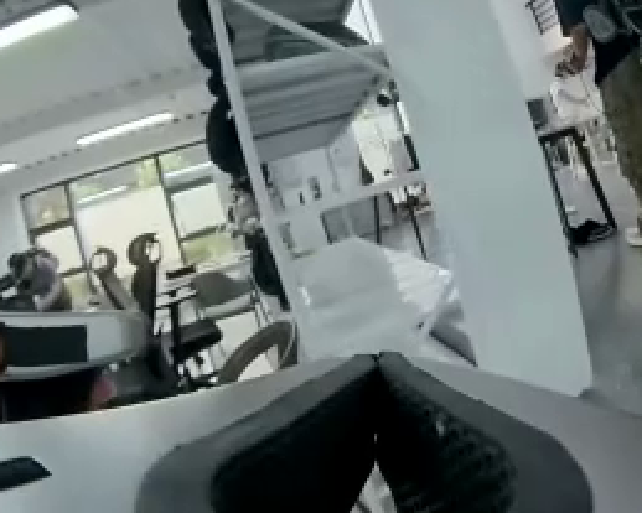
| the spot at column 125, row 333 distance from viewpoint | 178 millimeters |
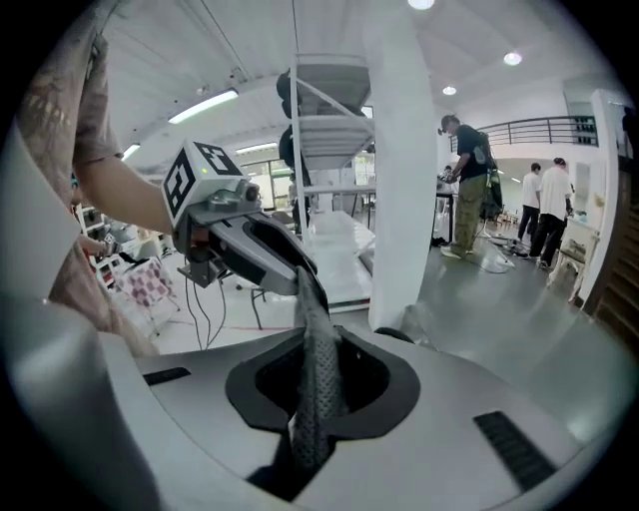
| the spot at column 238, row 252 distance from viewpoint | 120 millimeters |
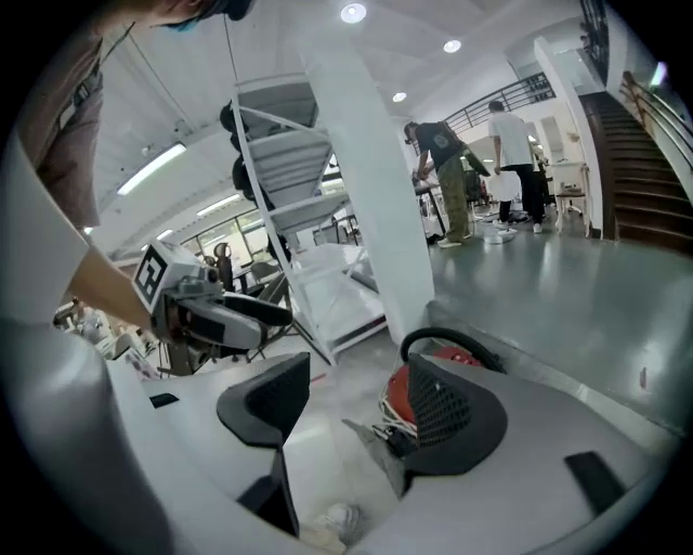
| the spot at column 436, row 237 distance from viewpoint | 2127 millimeters |
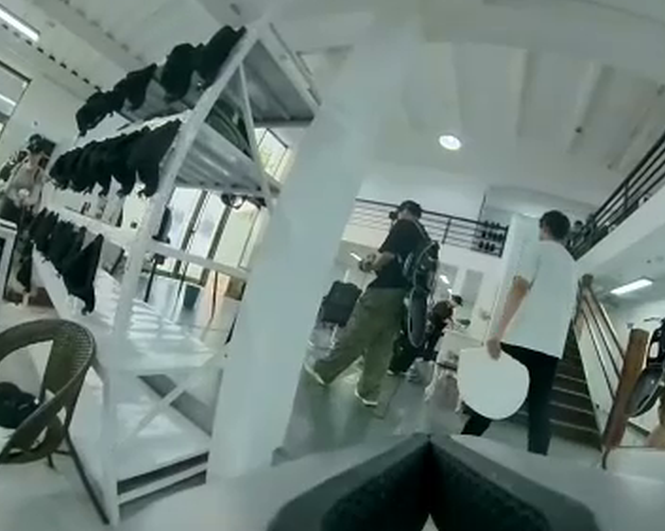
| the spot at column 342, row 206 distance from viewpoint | 1280 millimeters |
